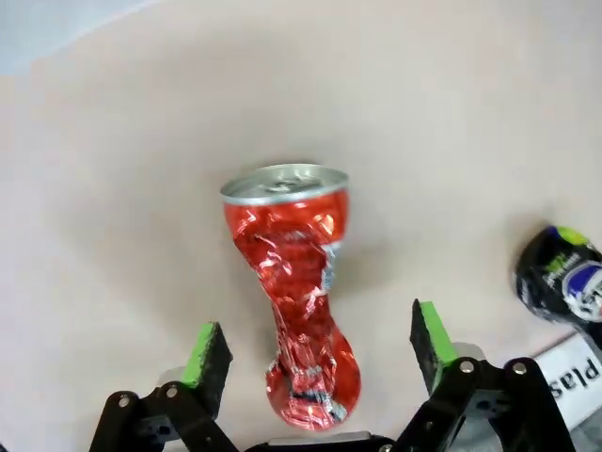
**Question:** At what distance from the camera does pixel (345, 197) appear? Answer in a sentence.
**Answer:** The depth of pixel (345, 197) is 12.3 centimetres.

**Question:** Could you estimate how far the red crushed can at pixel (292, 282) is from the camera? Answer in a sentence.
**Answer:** From the viewpoint of this photo, the red crushed can at pixel (292, 282) is 12.4 centimetres away.

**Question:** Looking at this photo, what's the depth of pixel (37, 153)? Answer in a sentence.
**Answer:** In this image, the depth of pixel (37, 153) is roughly 13.4 centimetres.

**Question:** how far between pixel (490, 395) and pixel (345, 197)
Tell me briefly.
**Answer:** Straight-line distance, pixel (490, 395) to pixel (345, 197): 8.3 centimetres.

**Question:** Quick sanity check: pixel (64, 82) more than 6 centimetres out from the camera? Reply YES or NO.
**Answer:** YES

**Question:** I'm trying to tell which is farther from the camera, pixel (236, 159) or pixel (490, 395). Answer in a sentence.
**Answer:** Comparing pixel (236, 159) with pixel (490, 395), the object at greater depth is pixel (236, 159).

